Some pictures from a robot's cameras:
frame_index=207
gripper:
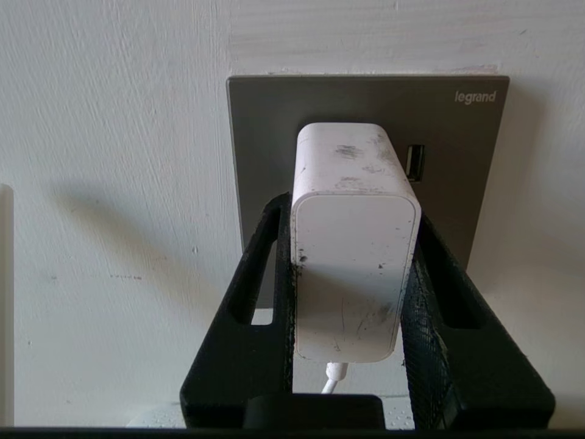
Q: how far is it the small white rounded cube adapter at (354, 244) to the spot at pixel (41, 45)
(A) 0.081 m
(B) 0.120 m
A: (B) 0.120 m
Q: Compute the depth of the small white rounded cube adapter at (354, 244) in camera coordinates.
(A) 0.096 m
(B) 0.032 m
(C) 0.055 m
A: (A) 0.096 m
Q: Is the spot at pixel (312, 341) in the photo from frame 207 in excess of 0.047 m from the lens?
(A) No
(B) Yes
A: (B) Yes
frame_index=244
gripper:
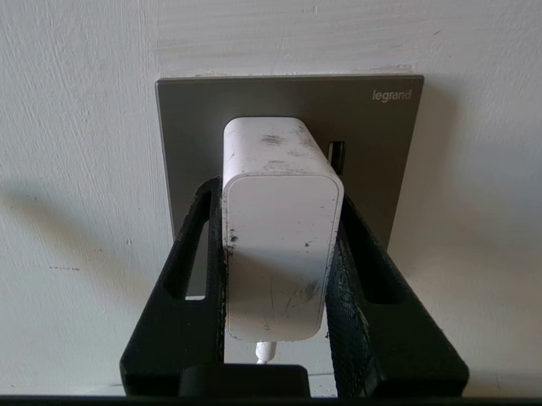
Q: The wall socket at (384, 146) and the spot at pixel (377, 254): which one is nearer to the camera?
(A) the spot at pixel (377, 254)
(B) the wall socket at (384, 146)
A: (A) the spot at pixel (377, 254)
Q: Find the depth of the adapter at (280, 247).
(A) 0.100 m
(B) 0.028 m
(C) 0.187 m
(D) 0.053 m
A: (A) 0.100 m
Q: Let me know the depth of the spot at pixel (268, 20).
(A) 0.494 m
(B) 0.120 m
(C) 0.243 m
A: (B) 0.120 m
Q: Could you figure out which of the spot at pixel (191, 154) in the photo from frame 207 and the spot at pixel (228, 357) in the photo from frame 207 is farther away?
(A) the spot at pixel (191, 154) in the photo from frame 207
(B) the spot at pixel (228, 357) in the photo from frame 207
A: (A) the spot at pixel (191, 154) in the photo from frame 207
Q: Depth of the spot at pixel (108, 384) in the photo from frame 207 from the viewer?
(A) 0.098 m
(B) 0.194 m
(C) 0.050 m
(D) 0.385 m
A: (B) 0.194 m
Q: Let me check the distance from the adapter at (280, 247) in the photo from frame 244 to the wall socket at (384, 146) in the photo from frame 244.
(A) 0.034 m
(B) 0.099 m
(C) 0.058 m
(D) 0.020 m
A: (C) 0.058 m
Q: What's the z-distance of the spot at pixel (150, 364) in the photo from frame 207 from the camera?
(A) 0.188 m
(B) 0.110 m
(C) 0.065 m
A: (A) 0.188 m
